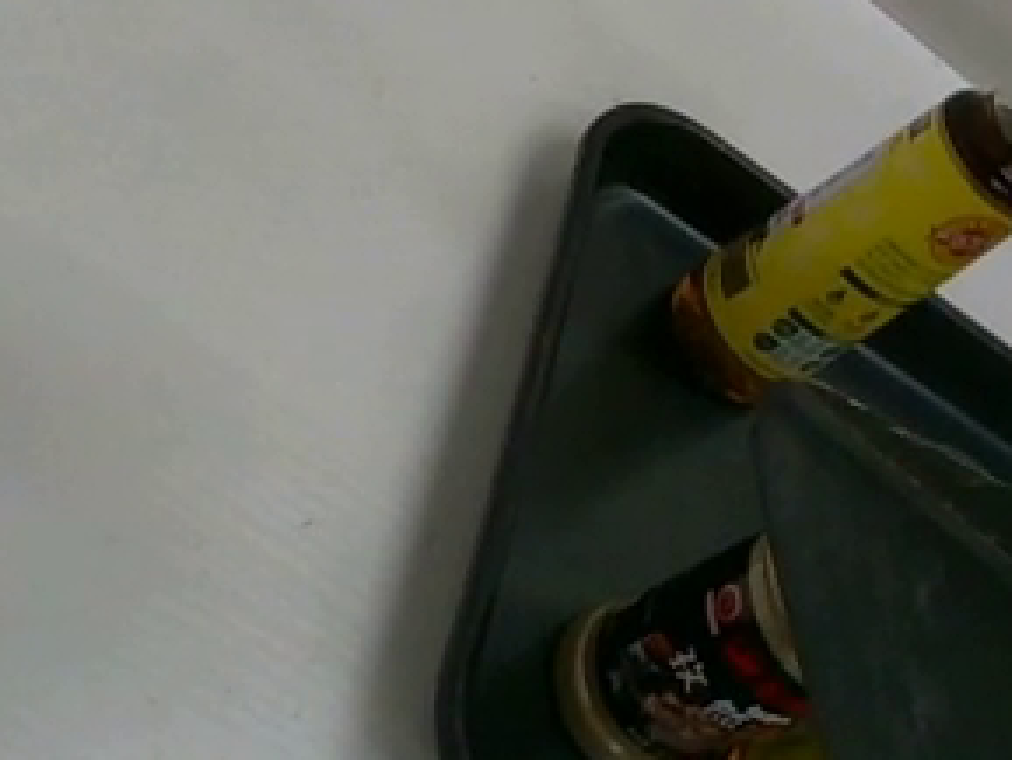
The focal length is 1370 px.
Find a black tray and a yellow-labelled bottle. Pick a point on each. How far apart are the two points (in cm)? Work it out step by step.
Black tray: at (625, 471), depth ≈ 36.3 cm
Yellow-labelled bottle: at (884, 232), depth ≈ 34.3 cm
Offset in the image plane ≈ 8.8 cm
Depth offset = 36.3 - 34.3 = 2.0 cm
Straight-line distance = sqrt(offset in the image plane^2 + depth offset^2) = sqrt(8.8^2 + 2.0^2) = 9.0 cm
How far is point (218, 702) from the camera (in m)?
0.27
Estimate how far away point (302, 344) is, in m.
0.33
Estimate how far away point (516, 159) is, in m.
0.40
